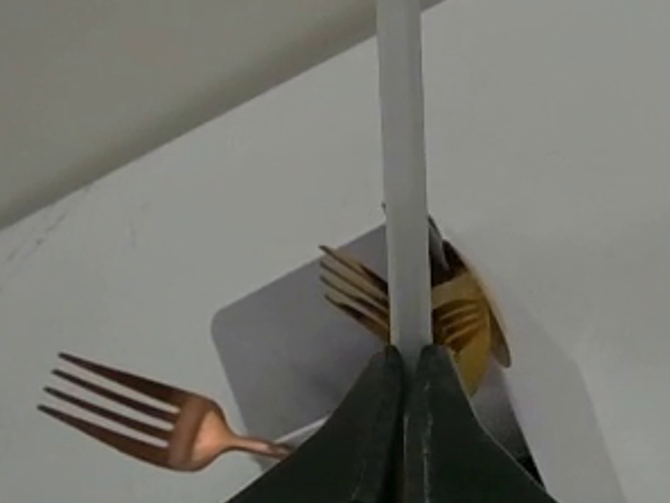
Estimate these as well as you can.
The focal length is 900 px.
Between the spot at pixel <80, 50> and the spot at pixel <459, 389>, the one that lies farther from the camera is the spot at pixel <80, 50>.
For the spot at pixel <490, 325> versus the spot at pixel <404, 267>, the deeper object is the spot at pixel <490, 325>.
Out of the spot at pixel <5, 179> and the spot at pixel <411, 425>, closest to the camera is the spot at pixel <411, 425>.
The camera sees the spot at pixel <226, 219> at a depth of 55 cm.
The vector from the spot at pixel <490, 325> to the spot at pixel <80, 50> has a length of 41 cm.
